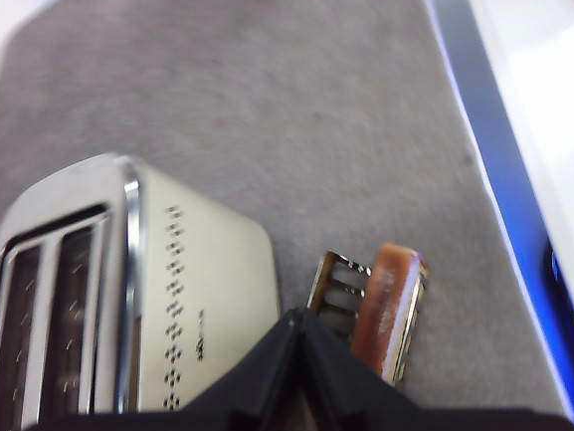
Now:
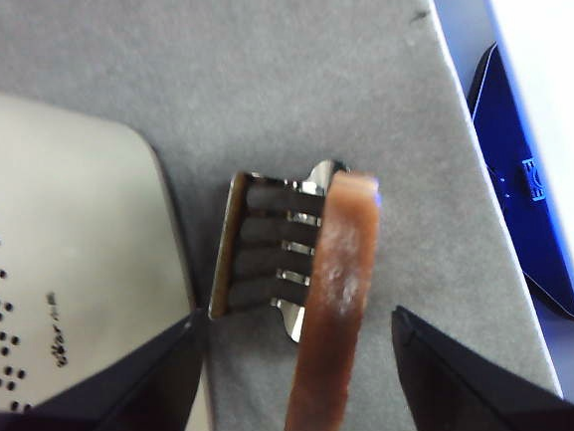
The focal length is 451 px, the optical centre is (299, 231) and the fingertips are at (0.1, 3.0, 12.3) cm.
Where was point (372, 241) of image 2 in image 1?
[405, 276]
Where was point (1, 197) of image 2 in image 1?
[189, 245]
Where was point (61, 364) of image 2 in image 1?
[199, 358]
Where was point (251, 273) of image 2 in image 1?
[330, 329]
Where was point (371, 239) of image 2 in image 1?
[405, 275]
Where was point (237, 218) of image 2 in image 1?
[324, 286]
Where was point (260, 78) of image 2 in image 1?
[351, 196]
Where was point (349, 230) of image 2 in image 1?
[391, 269]
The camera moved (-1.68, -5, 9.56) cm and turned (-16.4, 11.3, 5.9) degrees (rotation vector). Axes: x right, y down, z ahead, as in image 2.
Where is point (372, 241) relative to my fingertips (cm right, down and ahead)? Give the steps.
Match in image 1: (405, 276)
Lens distortion: small
Without the rotation = (405, 276) rotated by (16.4, -11.3, -5.9) degrees = (312, 140)
Shift in y = 140 − 241 = -101 px
Pixels from centre = 140 − 231 = -91 px
Depth = (focal length × move down − pixels from centre × move ahead) / shift = (451 × (-5) − (-91) × 9.56) / (-101) = (-2255 − (-869.96)) / (-101) = -1385.04 / (-101) = 13.7 cm
Right of the camera = (x − centre x) × depth / focal length = (372 − 299) × 13.7 / 451 = 2.2 cm
Down from the camera = (y − centre y) × depth / focal length = (241 − 231) × 13.7 / 451 = 0.3 cm
Offset = (right, down, depth) − fingertips = (2.2, 0.3, 13.7) − (0.1, 3.0, 12.3) = (2.1, -2.7, 1.4) cm
Would closing now pinch that exact spot? no
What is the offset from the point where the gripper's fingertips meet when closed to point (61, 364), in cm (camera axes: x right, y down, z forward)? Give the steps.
Match in image 1: (199, 358)
Lens distortion: small
Without the rotation = (199, 358) rotated by (16.4, -11.3, -5.9) degrees = (114, 244)
Shift in y = 244 − 364 = -120 px
Pixels from centre = 244 − 231 = 13 px
Depth = (focal length × move down − pixels from centre × move ahead) / shift = (451 × (-5) − 13 × 9.56) / (-120) = (-2255 − 124.28) / (-120) = -2379.28 / (-120) = 19.8 cm
Right of the camera = (x − centre x) × depth / focal length = (61 − 299) × 19.8 / 451 = -10.4 cm
Down from the camera = (y − centre y) × depth / focal length = (364 − 231) × 19.8 / 451 = 5.8 cm
Offset = (right, down, depth) − fingertips = (-10.4, 5.8, 19.8) − (0.1, 3.0, 12.3) = (-10.5, 2.8, 7.5) cm
Would closing now pinch that exact spot? no
